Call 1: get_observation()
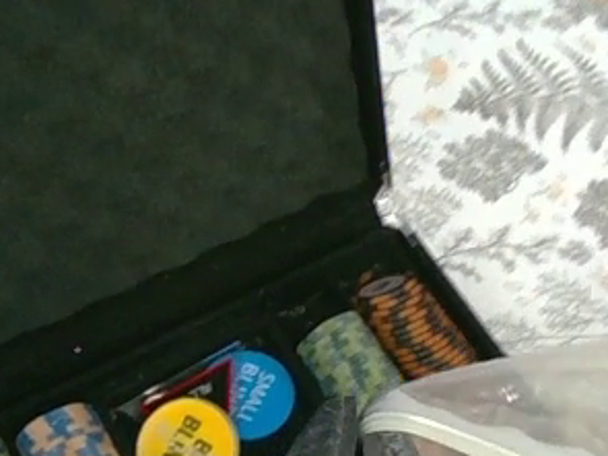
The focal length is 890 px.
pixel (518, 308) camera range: 0.529 meters
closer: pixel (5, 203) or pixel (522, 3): pixel (5, 203)
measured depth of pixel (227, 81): 0.442 meters
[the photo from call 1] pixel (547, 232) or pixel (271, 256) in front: pixel (271, 256)
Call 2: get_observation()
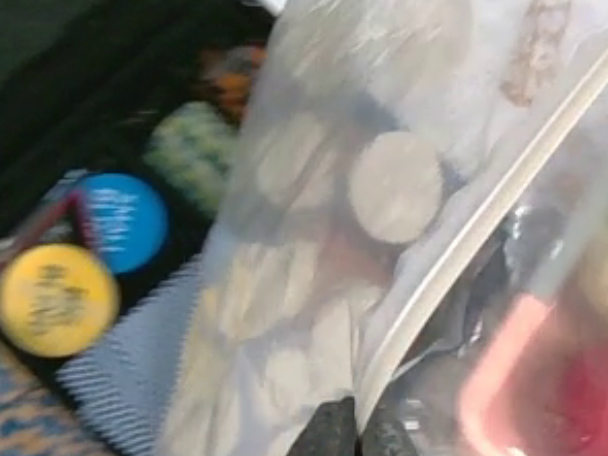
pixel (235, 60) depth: 0.435 meters
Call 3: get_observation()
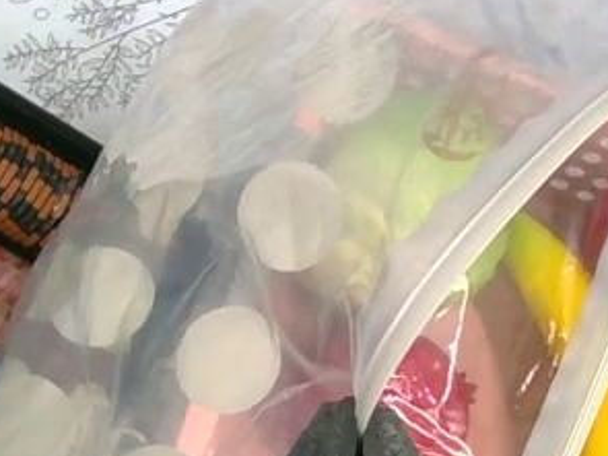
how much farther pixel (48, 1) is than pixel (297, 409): 0.274 meters
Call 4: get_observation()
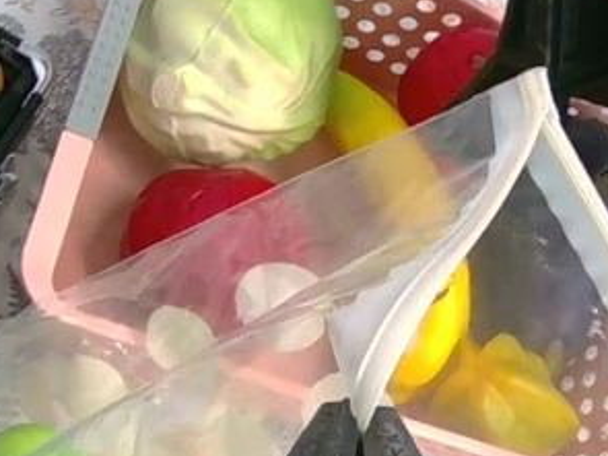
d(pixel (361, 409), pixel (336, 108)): 0.293 meters
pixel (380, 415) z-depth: 0.131 meters
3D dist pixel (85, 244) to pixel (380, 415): 0.271 meters
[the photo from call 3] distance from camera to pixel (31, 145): 0.370 meters
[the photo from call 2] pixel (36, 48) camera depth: 0.422 meters
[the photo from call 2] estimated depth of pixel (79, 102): 0.418 meters
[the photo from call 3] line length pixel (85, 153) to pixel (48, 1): 0.099 meters
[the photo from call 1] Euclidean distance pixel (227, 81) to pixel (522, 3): 0.322 meters
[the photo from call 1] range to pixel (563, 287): 0.541 meters
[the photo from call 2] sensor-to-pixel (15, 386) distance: 0.371 meters
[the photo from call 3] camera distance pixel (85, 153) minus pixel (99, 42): -0.057 meters
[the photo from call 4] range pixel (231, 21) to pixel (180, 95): 0.034 meters
